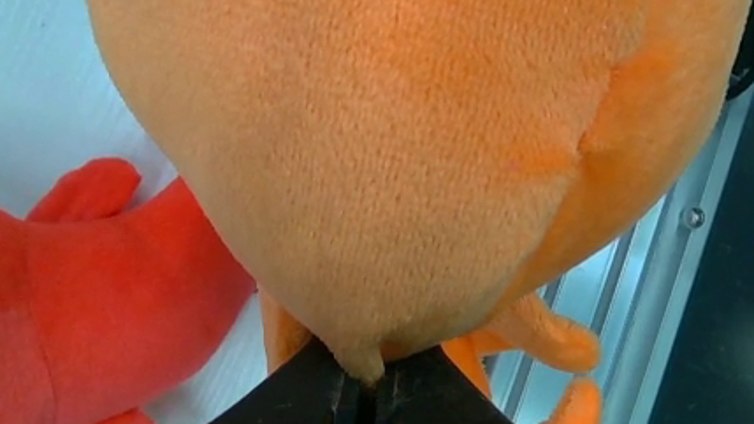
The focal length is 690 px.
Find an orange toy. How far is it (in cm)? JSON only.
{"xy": [422, 34], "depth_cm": 8.0}
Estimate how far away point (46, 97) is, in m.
0.27
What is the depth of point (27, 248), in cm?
21.8
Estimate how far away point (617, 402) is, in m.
0.34
